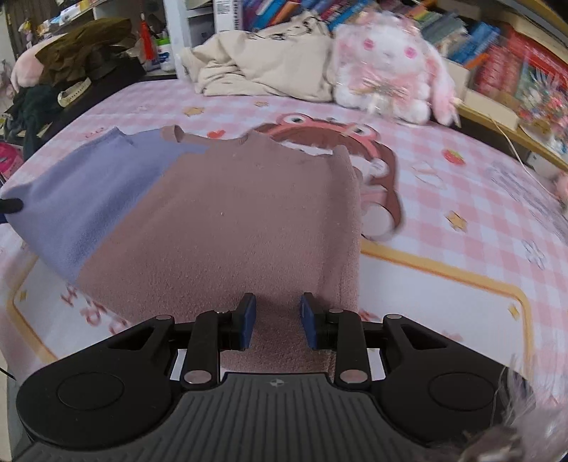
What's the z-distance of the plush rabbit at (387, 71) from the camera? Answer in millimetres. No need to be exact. around 301 mm
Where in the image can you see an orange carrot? I can't spot any orange carrot.
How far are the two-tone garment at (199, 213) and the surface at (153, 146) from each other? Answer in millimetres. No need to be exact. around 129 mm
